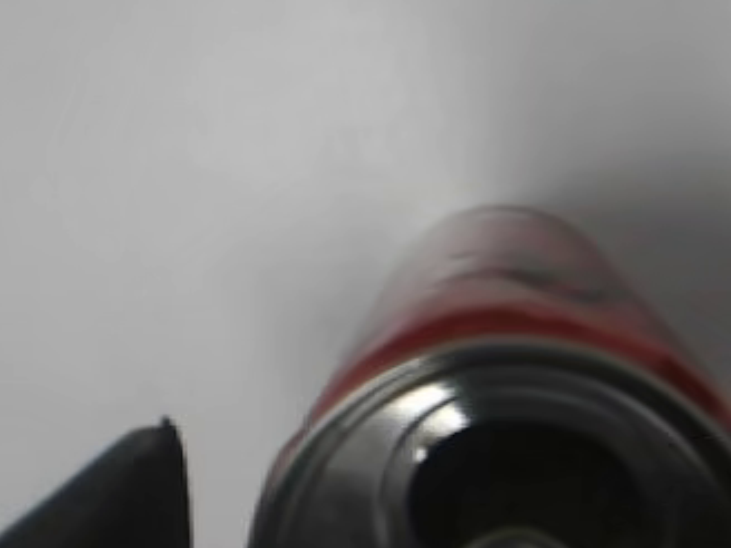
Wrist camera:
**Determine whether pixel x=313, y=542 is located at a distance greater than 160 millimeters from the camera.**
no

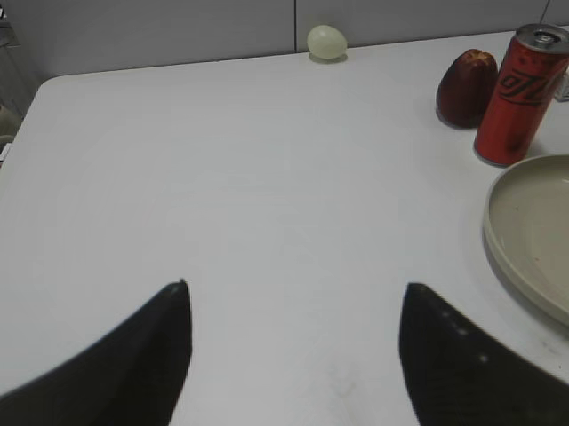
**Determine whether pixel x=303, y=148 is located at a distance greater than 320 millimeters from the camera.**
yes

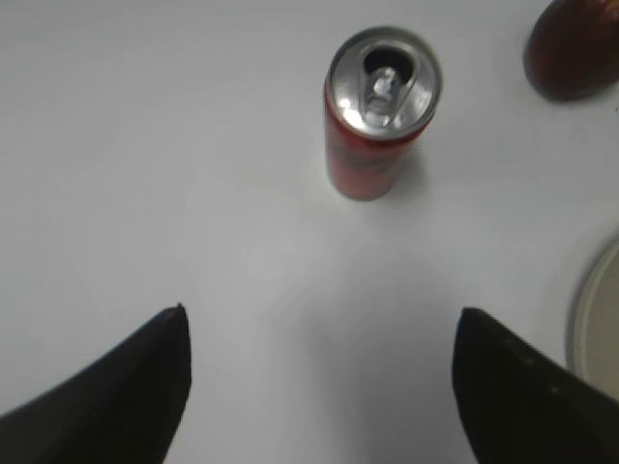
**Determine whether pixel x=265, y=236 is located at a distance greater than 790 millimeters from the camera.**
no

